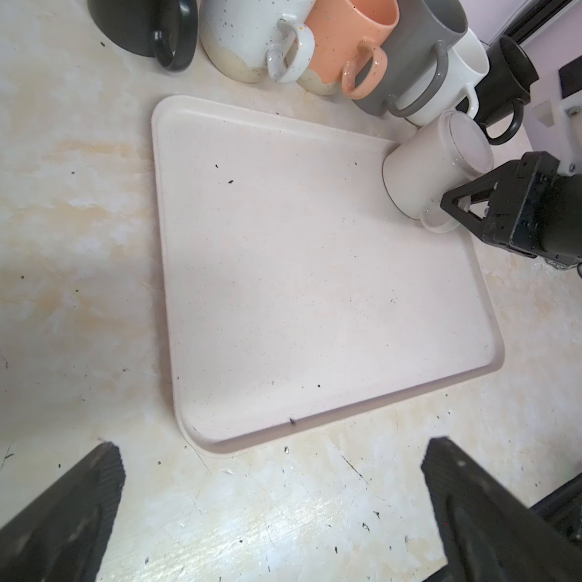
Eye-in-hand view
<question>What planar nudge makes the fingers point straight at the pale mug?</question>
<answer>Right 17.0 cm / up 3.3 cm.</answer>
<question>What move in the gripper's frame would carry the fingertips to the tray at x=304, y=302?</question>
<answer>Right 3.2 cm / down 6.0 cm / forward 18.8 cm.</answer>
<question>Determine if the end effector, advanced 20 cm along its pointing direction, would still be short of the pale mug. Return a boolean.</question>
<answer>True</answer>
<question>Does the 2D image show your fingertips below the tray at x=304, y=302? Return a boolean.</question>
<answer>True.</answer>
